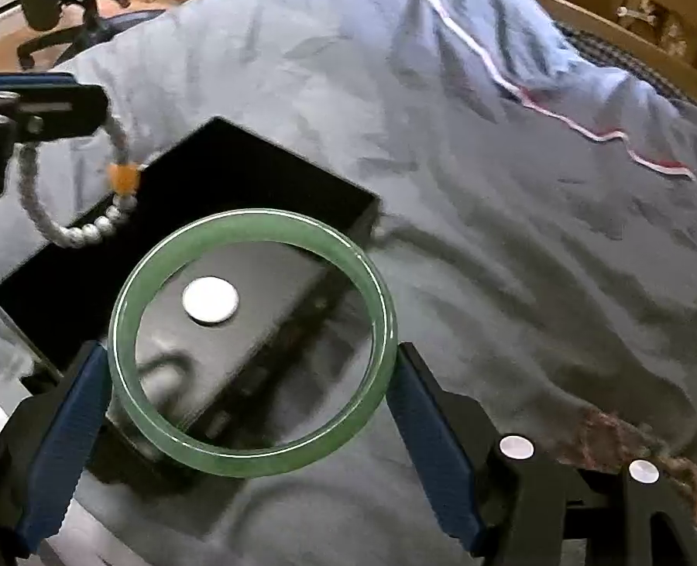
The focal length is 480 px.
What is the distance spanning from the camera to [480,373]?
0.883ft

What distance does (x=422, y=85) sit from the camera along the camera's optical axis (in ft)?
1.274

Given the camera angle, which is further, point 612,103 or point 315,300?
point 612,103

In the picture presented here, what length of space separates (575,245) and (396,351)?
10.35 inches

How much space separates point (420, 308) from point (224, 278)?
12.0cm

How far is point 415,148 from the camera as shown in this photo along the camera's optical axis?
35.9 cm

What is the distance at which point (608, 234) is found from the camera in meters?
0.345

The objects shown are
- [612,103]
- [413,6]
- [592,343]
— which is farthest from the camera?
[612,103]

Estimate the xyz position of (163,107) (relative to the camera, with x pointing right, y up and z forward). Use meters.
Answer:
(-0.133, 0.128, 0.314)

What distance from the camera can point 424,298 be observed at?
29.3 cm

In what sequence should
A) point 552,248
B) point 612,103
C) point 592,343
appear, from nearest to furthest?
point 592,343, point 552,248, point 612,103

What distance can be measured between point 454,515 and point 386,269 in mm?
230

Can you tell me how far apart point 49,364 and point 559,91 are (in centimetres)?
51.2

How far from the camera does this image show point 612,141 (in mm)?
413

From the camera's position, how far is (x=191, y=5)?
0.353 meters

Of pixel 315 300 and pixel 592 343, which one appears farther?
pixel 592 343

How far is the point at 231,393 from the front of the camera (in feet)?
0.641

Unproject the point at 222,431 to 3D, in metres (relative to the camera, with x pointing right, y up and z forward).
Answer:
(-0.057, -0.071, 0.214)

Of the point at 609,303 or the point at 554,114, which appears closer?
the point at 609,303

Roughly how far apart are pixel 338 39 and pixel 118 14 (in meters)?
1.445

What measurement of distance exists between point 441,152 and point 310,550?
28.4 cm

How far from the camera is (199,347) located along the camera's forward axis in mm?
254

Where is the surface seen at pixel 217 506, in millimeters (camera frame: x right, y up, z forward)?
(-57, -107, 203)
